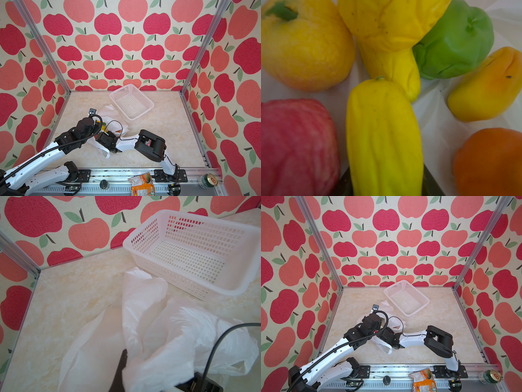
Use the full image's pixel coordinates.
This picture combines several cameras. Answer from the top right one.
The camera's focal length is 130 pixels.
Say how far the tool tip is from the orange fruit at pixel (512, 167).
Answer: 8.3 centimeters
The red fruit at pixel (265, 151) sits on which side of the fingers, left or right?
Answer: left
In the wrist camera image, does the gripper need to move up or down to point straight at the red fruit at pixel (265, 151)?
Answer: up
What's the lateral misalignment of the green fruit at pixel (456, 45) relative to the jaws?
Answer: 5.7 centimeters right
